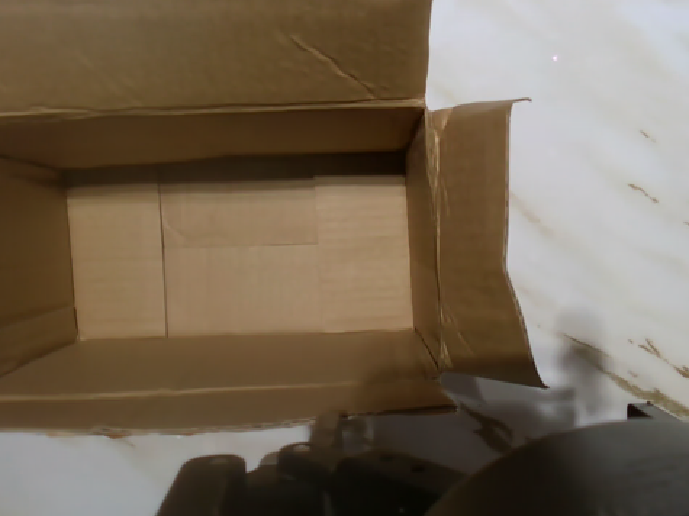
(1) What's the distance between the surface at (596, 271) and the surface at (403, 132)?
A: 11 centimetres
B: 17 centimetres
C: 44 centimetres
D: 27 centimetres
Solution: B
(2) Give an estimate of the distance between the surface at (60, 396) and the surface at (401, 336).
A: 19 centimetres
B: 9 centimetres
Solution: A
(3) how far is it the surface at (234, 403) to the surface at (170, 176)
A: 21 centimetres
B: 39 centimetres
C: 6 centimetres
D: 11 centimetres
Solution: A
